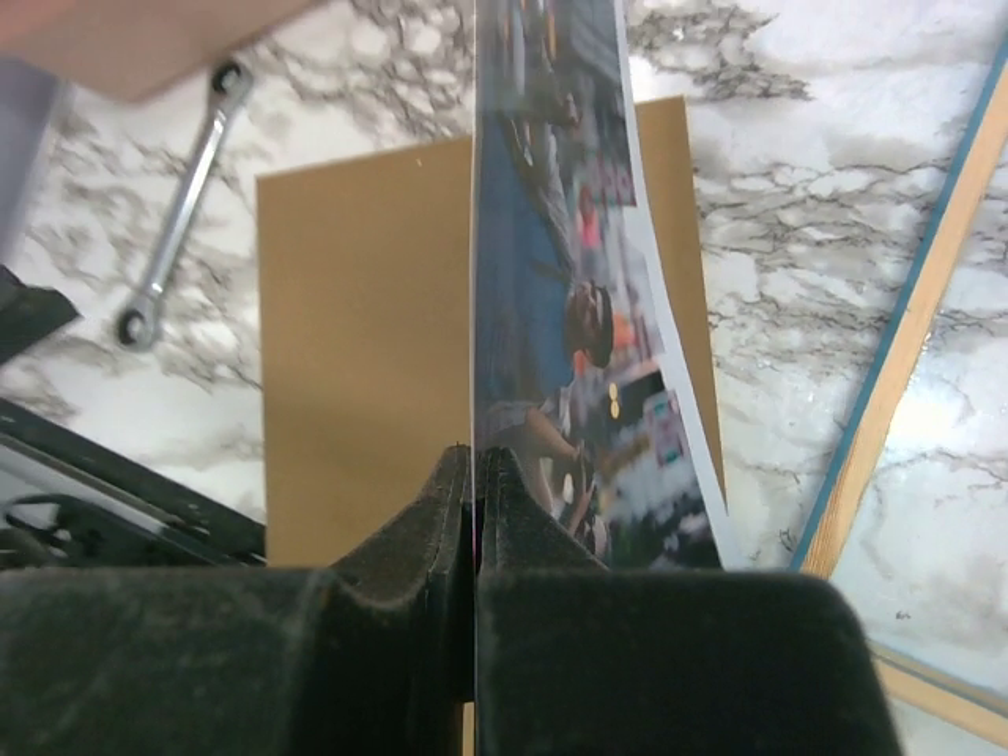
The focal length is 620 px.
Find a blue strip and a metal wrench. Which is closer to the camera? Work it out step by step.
Blue strip: at (838, 460), depth: about 33.9 cm
Metal wrench: at (137, 323), depth: about 46.6 cm
Comparison: 33.9 < 46.6
Answer: blue strip
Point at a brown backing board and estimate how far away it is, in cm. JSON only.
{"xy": [363, 237], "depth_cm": 42.9}
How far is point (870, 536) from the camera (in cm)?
34.3
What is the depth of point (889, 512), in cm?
34.2
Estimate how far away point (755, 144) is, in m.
0.37
